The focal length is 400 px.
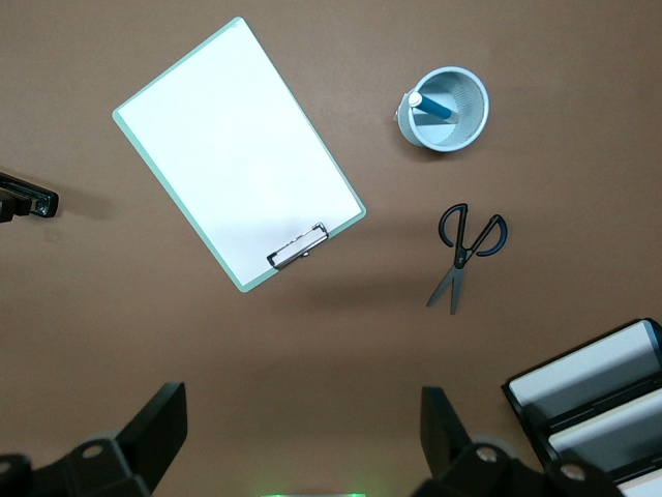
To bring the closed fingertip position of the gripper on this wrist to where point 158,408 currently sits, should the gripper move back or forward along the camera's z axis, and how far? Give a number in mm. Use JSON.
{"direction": "back", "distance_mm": 36}

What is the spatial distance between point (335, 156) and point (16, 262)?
1.657ft

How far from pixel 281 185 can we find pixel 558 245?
15.89 inches

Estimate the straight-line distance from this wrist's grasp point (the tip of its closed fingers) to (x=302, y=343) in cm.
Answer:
46.0

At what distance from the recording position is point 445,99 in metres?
0.524

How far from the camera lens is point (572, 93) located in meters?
0.525

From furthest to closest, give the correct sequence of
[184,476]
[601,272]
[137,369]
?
1. [184,476]
2. [137,369]
3. [601,272]

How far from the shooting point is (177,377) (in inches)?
24.95

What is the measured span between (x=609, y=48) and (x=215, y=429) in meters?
0.793

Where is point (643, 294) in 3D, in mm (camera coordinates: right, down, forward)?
(457, 65, 584)

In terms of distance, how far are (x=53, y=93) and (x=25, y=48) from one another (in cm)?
6.3

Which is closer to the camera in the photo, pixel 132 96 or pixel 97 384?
pixel 132 96

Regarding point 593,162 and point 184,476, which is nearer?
point 593,162

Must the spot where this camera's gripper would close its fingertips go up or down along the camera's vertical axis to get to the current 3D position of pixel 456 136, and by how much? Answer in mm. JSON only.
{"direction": "up", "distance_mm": 204}

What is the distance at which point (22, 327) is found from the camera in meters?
0.620

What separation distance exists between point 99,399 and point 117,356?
8.5 centimetres

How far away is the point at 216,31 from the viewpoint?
0.518 meters

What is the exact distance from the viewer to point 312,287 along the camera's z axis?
0.594 meters

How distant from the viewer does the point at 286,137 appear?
1.789 feet

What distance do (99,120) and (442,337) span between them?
1.907ft

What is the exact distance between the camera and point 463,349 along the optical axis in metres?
0.610

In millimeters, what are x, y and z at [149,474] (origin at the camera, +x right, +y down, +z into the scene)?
(-56, 68, 120)

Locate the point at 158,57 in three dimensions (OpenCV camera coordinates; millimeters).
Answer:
(-232, -257, 528)

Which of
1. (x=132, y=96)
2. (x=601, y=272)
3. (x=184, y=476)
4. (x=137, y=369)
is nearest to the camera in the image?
(x=132, y=96)

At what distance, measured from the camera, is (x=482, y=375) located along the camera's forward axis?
0.619 meters

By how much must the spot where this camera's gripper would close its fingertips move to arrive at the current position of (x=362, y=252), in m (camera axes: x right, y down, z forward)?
(0.053, -0.057, 0.417)

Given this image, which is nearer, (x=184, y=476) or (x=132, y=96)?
(x=132, y=96)
